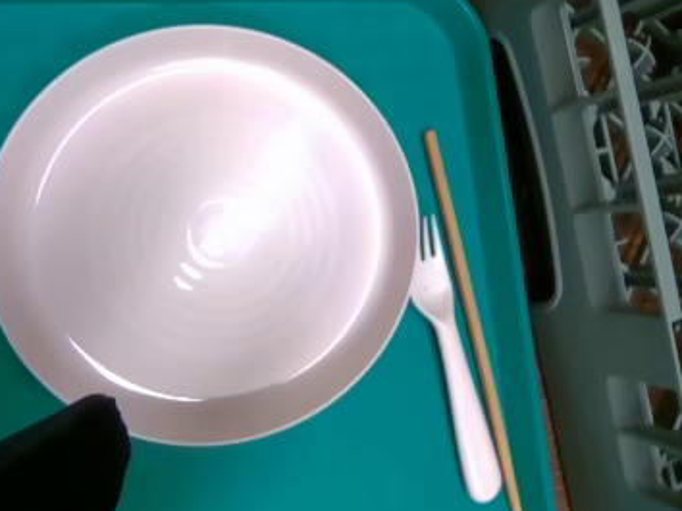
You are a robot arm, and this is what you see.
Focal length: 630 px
Measured from the camera, the white plate located at (203, 226) is 0.290 m away.
Along where the gripper points, the separation between its tips and the white fork located at (453, 380) is 0.187 m.
The sideways correction needed to align the end effector with the wooden stick located at (478, 340) is 0.029 m to the right.
The TCP must translate sideways to align with the white fork located at (453, 380), by 0.015 m to the right.
